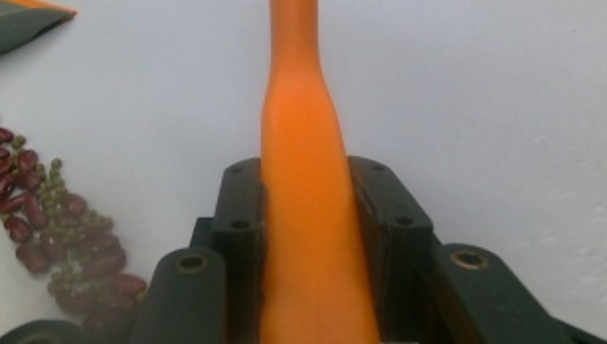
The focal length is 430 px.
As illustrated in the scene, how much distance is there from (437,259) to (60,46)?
27.5 centimetres

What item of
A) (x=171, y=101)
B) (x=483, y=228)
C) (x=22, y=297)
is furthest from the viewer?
(x=171, y=101)

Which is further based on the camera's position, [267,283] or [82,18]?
[82,18]

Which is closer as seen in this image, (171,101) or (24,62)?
(171,101)

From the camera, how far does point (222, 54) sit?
25.8 cm

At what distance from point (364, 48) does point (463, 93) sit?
0.213ft

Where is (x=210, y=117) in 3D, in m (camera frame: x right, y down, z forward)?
(-0.048, -0.028, 0.219)

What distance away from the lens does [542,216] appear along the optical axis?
0.607 feet

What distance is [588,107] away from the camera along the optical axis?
23.4 cm

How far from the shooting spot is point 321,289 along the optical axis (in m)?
0.075

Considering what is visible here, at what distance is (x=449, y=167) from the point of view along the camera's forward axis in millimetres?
202

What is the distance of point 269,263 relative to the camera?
8.0 cm

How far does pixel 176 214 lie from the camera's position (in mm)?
177

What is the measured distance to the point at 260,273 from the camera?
0.077 metres

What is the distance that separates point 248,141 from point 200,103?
0.040 m

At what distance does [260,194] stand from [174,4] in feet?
0.854

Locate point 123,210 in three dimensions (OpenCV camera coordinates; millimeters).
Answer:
(-77, 17, 177)

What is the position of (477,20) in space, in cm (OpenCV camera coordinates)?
(11.4, -10.0, 29.2)

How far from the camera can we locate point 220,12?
0.293m

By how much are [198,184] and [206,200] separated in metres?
0.010

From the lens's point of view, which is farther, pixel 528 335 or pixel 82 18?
pixel 82 18

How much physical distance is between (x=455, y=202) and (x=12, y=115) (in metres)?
0.225

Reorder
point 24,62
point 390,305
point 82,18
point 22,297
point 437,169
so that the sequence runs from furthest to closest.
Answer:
point 82,18
point 24,62
point 437,169
point 22,297
point 390,305
